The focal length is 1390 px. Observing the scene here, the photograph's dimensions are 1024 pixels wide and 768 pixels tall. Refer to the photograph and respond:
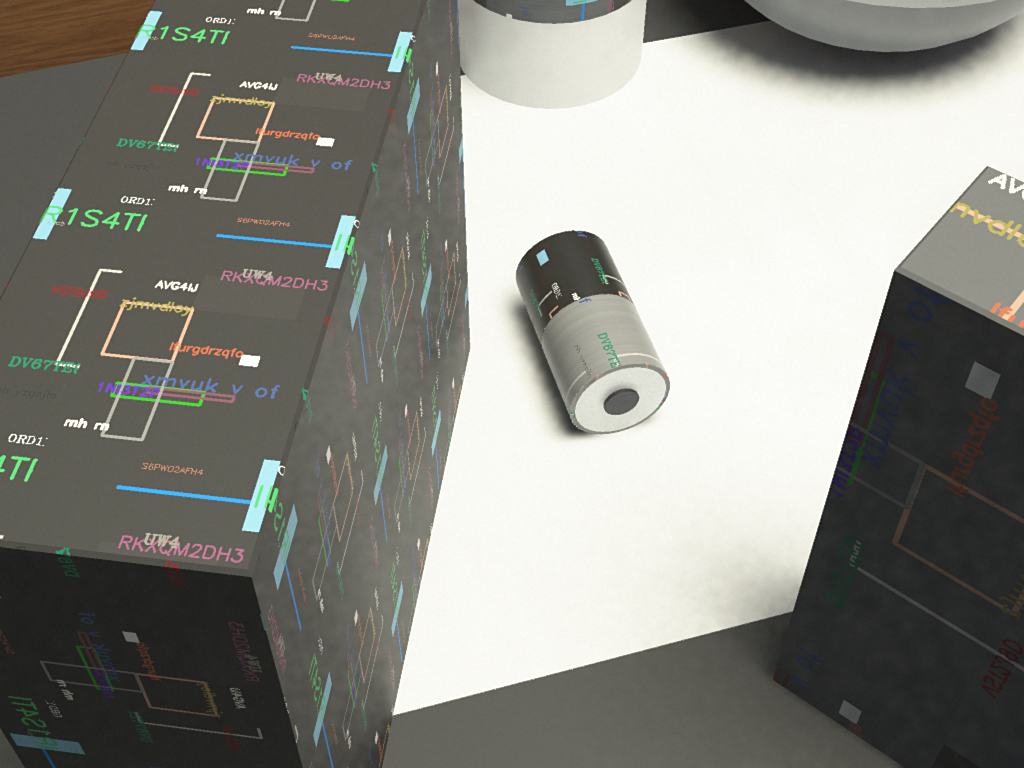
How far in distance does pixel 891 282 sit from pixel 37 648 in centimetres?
17.1

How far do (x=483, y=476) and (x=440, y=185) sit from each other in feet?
0.347

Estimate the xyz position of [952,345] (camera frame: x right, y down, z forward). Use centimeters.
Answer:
(8.4, -0.7, 26.4)

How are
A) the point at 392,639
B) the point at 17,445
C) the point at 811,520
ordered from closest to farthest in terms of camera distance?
1. the point at 17,445
2. the point at 392,639
3. the point at 811,520

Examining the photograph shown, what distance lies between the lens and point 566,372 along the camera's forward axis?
1.403 feet

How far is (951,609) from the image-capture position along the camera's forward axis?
12.37 inches

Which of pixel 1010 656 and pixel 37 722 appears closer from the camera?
pixel 37 722

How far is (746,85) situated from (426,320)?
24.8 centimetres

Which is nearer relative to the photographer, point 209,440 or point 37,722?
point 209,440

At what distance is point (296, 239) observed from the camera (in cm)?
26.4

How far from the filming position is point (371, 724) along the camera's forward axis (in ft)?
1.131

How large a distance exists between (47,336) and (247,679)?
71 millimetres

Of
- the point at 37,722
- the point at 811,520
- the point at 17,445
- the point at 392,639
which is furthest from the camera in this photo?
the point at 811,520

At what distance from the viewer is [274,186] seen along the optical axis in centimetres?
27.4

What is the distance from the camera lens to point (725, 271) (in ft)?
1.605

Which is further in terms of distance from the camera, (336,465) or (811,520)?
(811,520)

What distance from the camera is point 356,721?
32.3 cm

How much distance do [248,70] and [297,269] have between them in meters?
0.062

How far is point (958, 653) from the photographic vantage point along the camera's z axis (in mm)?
323

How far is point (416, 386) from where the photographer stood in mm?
359

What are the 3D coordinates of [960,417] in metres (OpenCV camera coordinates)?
(0.089, 0.007, 0.275)

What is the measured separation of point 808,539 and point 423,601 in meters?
0.117

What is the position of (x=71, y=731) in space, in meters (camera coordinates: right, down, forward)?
(-0.086, 0.068, 0.271)
